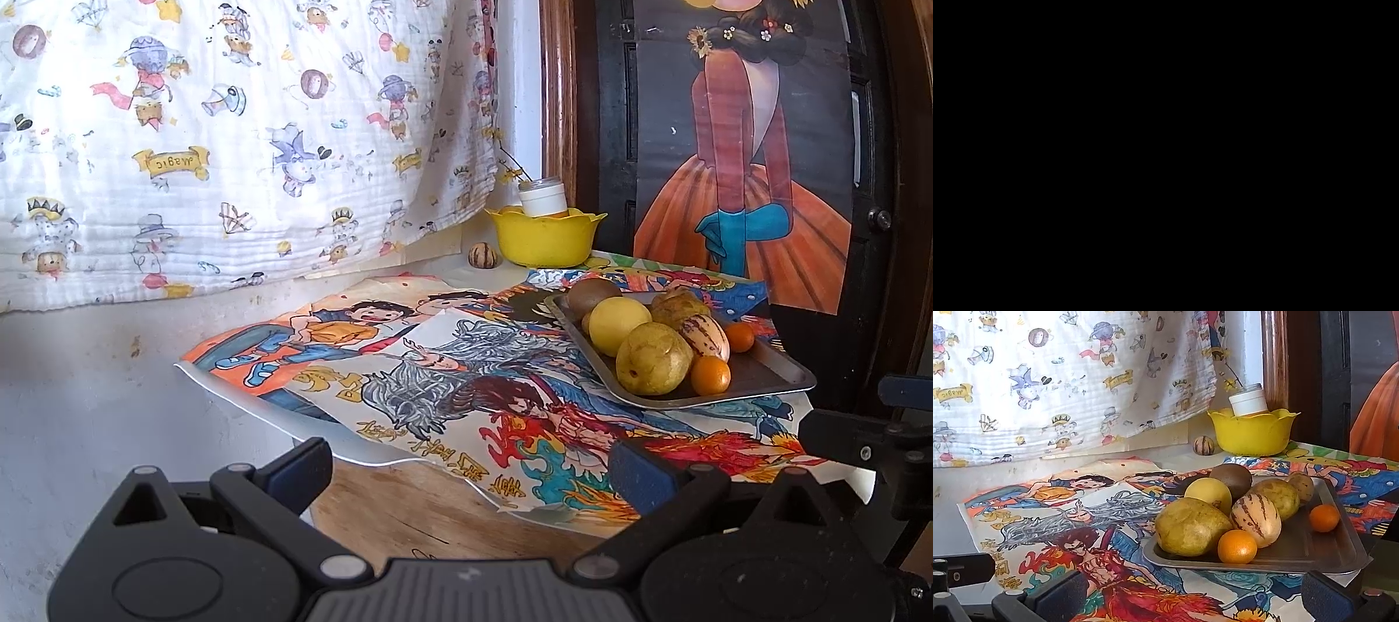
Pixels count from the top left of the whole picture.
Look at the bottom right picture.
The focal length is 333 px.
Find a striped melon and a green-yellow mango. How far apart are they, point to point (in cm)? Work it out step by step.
Striped melon: at (1255, 518), depth ≈ 30.0 cm
Green-yellow mango: at (1192, 527), depth ≈ 29.0 cm
Gap across the image ≈ 5.8 cm
Depth gap = 30.0 − 29.0 = 1.0 cm
Distance = √(gap across the image² + depth gap²) = √(5.8² + 1.0²) = 5.9 cm
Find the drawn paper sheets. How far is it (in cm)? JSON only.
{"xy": [1110, 537], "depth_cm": 33.3}
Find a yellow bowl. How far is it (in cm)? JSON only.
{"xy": [1252, 434], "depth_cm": 69.3}
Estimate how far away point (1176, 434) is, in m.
0.767
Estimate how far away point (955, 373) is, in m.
0.390
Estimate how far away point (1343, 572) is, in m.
0.244
